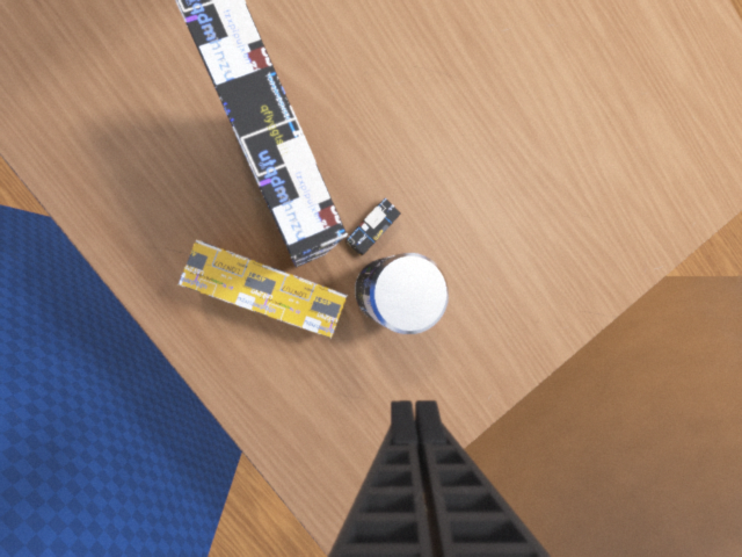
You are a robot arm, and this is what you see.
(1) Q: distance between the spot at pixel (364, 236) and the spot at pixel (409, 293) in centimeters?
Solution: 11 cm
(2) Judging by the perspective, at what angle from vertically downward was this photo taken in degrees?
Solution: 10 degrees
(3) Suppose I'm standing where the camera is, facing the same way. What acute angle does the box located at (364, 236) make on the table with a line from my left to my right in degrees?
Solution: 48 degrees
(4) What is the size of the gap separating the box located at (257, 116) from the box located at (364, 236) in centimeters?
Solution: 3 cm
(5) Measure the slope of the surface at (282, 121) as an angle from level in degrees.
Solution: 0 degrees
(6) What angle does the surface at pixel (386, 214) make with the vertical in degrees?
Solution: 90 degrees
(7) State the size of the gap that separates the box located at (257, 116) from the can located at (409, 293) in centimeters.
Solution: 4 cm
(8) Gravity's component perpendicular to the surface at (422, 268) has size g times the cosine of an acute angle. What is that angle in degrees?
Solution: 0 degrees
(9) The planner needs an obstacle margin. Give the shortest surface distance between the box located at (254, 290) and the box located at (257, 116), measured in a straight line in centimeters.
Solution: 1 cm
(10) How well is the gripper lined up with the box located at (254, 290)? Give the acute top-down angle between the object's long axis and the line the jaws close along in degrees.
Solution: 22 degrees
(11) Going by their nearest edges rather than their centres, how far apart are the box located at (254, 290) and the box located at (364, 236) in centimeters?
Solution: 5 cm
